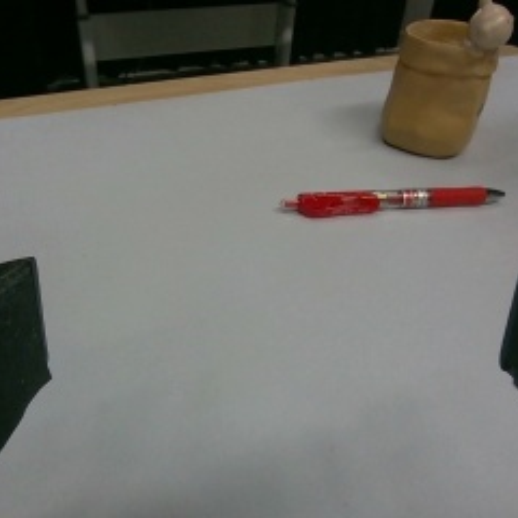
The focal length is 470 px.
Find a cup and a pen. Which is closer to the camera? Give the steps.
Cup: at (443, 70), depth ≈ 31.9 cm
Pen: at (344, 201), depth ≈ 28.7 cm
Depths: 28.7 < 31.9
Closer to the camera: pen
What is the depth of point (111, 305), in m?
0.23
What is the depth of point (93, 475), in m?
0.16
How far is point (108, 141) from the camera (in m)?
0.36
